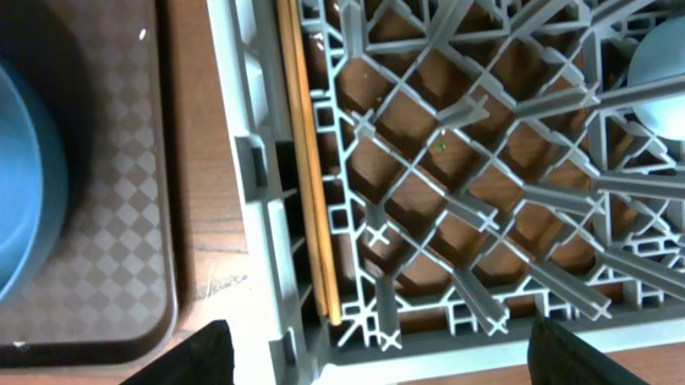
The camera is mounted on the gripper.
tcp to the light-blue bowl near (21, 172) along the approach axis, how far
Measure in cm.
17.4 centimetres
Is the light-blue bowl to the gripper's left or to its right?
left
